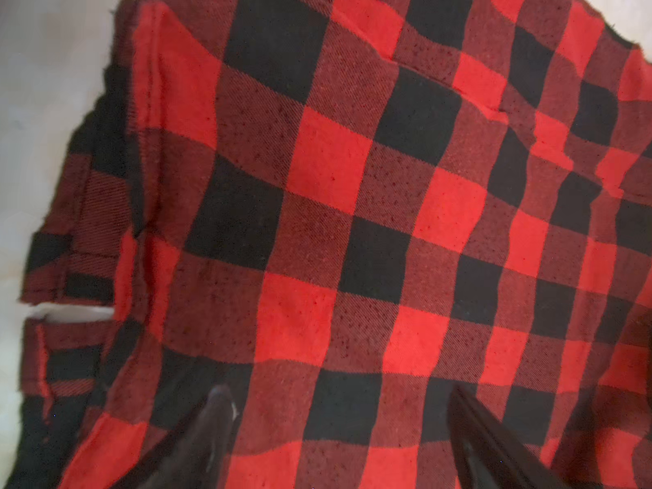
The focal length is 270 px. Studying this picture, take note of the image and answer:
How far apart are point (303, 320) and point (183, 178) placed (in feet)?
0.271

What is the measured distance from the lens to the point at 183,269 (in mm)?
124

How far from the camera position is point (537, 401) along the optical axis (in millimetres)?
204

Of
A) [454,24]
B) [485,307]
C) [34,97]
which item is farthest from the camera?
[485,307]

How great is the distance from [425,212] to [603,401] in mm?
248

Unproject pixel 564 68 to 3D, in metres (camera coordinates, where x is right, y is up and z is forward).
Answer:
(0.169, 0.116, 0.185)

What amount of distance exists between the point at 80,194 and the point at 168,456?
98 millimetres

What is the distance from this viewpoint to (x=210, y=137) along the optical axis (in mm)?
120

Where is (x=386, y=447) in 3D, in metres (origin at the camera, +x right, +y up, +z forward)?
(0.037, -0.114, 0.163)

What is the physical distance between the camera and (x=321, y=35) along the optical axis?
0.130 meters

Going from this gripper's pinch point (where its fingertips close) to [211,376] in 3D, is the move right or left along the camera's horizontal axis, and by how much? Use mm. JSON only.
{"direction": "left", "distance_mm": 56}

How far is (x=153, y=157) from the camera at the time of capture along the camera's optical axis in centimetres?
11.4

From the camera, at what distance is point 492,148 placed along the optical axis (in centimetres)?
16.5

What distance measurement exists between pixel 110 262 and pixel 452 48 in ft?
0.655

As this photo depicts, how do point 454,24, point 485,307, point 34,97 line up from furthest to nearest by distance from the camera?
1. point 485,307
2. point 454,24
3. point 34,97

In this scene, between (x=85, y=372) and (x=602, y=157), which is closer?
(x=85, y=372)

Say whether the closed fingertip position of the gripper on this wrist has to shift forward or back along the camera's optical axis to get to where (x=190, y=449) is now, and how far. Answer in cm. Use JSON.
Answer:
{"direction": "back", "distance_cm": 2.3}

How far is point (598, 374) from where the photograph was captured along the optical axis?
22.7 centimetres

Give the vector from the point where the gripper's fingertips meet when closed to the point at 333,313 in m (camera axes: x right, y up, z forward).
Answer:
(0.001, 0.016, 0.052)

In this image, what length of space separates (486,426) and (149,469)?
0.268 feet

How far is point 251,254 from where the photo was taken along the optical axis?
0.132 m

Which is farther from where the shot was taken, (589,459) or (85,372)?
(589,459)

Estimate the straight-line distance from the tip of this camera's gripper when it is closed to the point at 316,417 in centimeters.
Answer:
6.7

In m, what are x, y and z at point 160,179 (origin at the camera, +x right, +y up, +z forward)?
(-0.069, 0.025, 0.117)

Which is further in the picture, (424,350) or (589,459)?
(589,459)

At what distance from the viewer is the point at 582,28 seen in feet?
0.612

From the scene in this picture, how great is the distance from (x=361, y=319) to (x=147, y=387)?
0.103 metres
